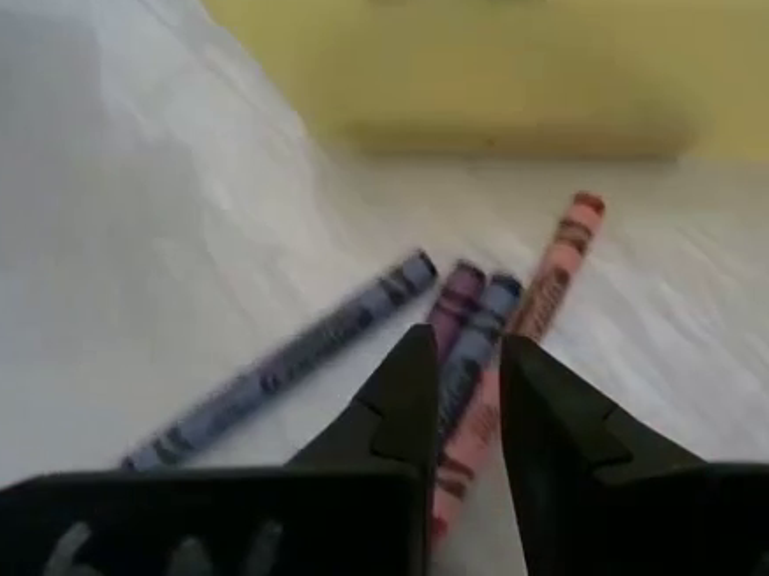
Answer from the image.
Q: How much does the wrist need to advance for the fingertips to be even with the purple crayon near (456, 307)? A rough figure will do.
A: The purple crayon near (456, 307): 5 cm.
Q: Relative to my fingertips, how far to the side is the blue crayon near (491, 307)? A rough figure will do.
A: 1 cm to the right to line up with the blue crayon near (491, 307).
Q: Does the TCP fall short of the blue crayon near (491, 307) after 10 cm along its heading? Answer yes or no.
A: no
